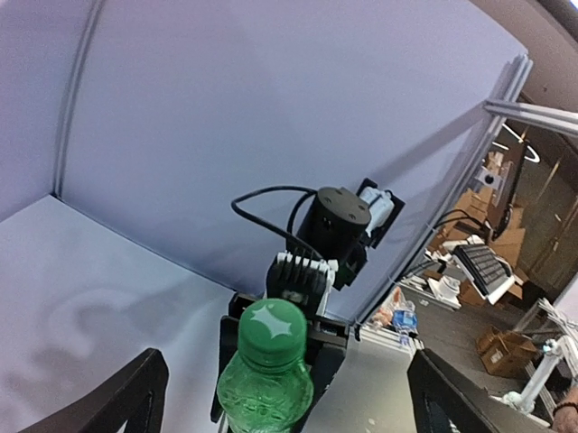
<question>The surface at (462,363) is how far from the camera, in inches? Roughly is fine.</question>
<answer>89in</answer>
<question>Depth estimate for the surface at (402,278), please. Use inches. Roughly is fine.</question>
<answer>31in</answer>
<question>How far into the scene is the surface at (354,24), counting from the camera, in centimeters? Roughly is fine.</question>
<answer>58cm</answer>
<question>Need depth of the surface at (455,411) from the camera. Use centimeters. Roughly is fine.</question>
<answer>6cm</answer>
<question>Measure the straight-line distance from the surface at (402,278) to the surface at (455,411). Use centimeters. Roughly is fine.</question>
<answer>79cm</answer>
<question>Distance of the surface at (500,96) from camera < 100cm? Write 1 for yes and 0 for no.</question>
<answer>1</answer>
